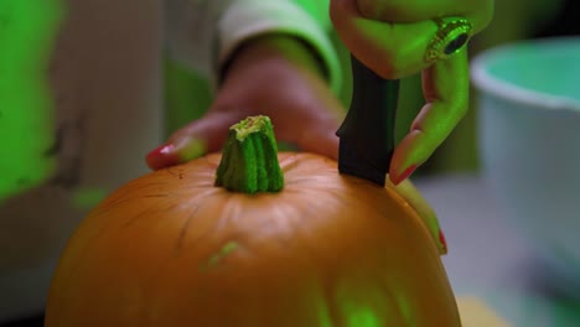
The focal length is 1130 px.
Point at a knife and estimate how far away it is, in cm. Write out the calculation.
Position in the image: (368, 125)
Edge pixels: (364, 178), (372, 71)
Apparent size = sqrt((372 - 364)^2 + (178 - 71)^2) = 107 px
True size: about 5.8 cm
Depth = focal length * true size / apparent size = 1130 * 5.8 / 107 = 61.3 cm
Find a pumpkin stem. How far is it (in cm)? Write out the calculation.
Position in the image: (250, 157)
Edge pixels: (248, 193), (254, 117)
Apparent size = sqrt((254 - 248)^2 + (193 - 117)^2) = 76 px
True size: about 4.1 cm
Depth = focal length * true size / apparent size = 1130 * 4.1 / 76 = 61.0 cm
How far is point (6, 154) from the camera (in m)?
0.755
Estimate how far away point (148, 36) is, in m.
0.825
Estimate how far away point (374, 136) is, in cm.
60.8
